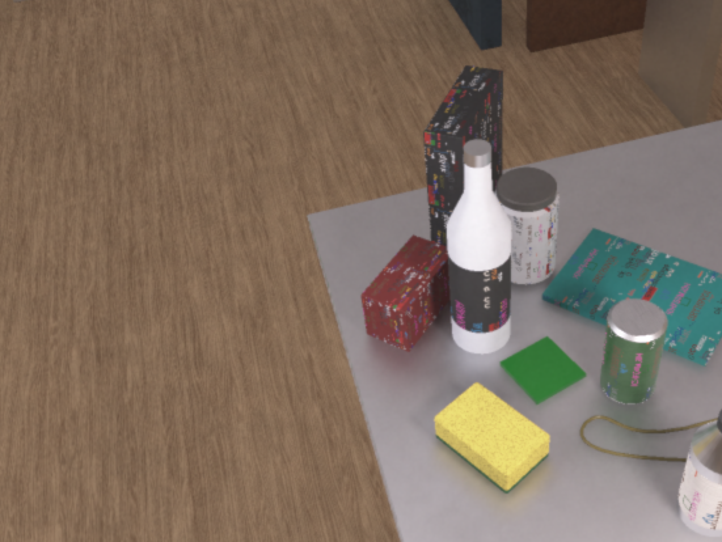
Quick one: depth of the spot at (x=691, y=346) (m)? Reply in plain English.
The camera is 1.12 m from the spot at (x=691, y=346).

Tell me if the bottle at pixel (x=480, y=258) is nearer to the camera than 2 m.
yes

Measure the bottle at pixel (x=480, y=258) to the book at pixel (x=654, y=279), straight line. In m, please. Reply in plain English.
It's about 0.31 m.

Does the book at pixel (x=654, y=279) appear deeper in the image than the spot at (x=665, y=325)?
yes

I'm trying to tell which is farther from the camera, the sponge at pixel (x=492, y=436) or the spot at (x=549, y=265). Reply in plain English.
It's the spot at (x=549, y=265).

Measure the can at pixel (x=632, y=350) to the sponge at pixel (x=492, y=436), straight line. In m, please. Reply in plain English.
Around 0.19 m.

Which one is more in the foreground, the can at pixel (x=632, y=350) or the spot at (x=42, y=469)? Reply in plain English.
The can at pixel (x=632, y=350), it seems.

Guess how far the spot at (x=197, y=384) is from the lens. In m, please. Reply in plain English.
Depth: 2.22 m.

